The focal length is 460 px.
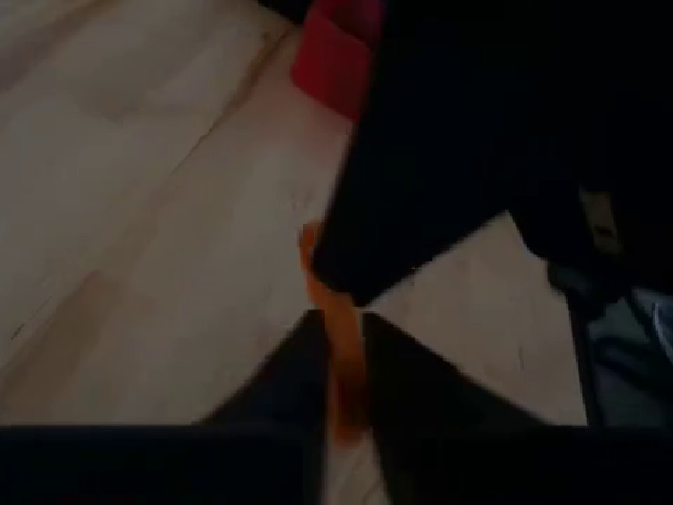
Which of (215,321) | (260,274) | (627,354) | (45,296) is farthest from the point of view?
(627,354)

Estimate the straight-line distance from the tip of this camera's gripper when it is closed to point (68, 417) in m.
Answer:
0.15

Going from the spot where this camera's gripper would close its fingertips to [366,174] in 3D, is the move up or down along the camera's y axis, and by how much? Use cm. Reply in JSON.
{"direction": "up", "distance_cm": 3.5}

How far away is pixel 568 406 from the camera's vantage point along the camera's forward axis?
330 millimetres

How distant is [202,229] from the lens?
0.898ft

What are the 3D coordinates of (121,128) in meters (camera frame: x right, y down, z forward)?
(-0.143, -0.083, 0.292)

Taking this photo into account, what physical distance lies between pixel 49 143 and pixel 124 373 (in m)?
0.15

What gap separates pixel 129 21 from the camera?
1.189 feet

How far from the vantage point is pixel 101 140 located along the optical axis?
0.28 meters

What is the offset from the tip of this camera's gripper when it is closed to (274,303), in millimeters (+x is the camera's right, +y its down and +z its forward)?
(-40, 10, 157)

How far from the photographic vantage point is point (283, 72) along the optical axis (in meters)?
0.42

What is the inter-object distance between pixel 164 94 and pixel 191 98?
2.0 cm

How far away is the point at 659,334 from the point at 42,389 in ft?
7.63

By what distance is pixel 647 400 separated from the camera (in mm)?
1747

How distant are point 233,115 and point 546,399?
0.31 meters

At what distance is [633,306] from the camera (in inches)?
82.19

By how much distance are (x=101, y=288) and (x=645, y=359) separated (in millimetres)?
2193

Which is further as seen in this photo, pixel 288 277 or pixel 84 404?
pixel 288 277

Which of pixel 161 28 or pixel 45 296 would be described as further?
pixel 161 28

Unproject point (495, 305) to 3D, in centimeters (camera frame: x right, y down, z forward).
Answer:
(12.3, 4.1, 36.0)

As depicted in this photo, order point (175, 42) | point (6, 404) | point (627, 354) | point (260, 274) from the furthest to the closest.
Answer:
1. point (627, 354)
2. point (175, 42)
3. point (260, 274)
4. point (6, 404)

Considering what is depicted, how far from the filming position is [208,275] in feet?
0.84

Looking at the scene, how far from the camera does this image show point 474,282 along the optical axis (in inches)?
14.38

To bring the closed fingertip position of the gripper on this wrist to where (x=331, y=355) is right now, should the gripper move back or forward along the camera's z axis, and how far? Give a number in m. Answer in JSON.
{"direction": "back", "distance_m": 0.018}

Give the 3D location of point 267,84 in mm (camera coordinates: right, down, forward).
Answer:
(-61, -147, 396)

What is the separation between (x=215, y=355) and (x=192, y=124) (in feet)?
0.59

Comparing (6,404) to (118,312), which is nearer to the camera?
(6,404)
